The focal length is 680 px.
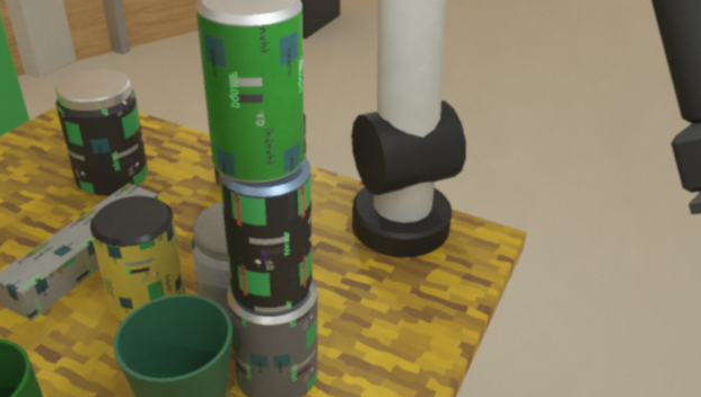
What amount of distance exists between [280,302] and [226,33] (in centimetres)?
22.1

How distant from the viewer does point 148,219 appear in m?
0.63

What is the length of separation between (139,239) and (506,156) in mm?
2062

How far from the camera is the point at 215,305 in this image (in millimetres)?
565

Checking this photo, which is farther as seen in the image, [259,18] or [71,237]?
[71,237]

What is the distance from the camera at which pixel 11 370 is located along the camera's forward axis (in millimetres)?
559

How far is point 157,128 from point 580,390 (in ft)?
4.03

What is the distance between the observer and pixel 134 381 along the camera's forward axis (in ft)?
1.68

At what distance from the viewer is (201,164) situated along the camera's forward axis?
0.91m

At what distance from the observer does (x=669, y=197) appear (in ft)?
7.64

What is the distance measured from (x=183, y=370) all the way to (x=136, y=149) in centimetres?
32.7

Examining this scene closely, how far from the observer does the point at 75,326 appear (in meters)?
0.67

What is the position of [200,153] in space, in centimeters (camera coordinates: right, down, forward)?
(-20.4, -6.1, 92.6)

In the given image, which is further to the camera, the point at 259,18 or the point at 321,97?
the point at 321,97

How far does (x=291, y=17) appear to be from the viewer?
414mm

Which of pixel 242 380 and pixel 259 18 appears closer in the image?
pixel 259 18

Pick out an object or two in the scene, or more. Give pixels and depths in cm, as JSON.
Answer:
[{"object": "jar", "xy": [102, 130], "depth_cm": 78.6}, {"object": "can", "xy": [275, 351], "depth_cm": 55.8}, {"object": "cup", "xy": [177, 351], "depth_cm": 59.7}]

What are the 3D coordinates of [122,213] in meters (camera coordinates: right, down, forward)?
(-0.212, 0.014, 0.640)
